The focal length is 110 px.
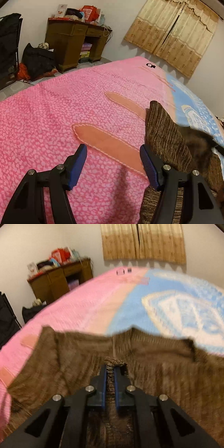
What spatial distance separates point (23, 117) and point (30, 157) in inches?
2.41

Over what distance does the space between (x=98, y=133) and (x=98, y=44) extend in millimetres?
1889

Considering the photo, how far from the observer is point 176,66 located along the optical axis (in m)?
1.545

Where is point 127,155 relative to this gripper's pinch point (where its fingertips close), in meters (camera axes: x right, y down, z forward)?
(0.020, 0.015, 0.009)

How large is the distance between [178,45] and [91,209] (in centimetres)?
214.8

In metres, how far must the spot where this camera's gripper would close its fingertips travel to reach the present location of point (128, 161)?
0.031

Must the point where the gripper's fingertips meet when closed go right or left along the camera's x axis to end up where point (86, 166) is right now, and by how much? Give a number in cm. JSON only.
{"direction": "left", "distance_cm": 2.9}

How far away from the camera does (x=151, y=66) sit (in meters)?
0.810

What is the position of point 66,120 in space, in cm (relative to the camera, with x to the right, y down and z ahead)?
(-6.3, 1.1, 13.9)

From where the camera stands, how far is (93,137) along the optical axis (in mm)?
137

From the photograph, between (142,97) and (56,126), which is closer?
(56,126)

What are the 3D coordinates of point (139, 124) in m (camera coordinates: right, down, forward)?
(0.051, 0.022, 0.192)

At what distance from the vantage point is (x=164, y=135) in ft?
0.597

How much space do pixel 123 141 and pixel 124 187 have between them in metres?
0.067

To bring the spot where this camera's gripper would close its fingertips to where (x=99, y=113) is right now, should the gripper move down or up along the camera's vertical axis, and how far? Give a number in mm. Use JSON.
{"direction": "up", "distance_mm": 41}

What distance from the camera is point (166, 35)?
1308 millimetres

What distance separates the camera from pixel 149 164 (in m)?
0.080

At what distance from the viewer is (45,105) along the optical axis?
0.145 metres

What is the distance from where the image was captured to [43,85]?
17.9 centimetres

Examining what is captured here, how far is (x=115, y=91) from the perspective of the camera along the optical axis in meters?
0.242

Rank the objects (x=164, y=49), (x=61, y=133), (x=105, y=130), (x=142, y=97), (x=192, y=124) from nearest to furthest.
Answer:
(x=61, y=133) < (x=105, y=130) < (x=142, y=97) < (x=192, y=124) < (x=164, y=49)

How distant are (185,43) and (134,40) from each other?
0.929 m

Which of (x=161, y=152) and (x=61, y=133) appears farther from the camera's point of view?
(x=161, y=152)

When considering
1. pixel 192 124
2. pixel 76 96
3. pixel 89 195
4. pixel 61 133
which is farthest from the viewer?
pixel 192 124

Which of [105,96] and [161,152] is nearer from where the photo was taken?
[161,152]

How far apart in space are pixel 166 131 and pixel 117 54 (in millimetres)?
2068

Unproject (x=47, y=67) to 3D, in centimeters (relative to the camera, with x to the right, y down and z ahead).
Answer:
(-76.4, -54.8, 101.8)
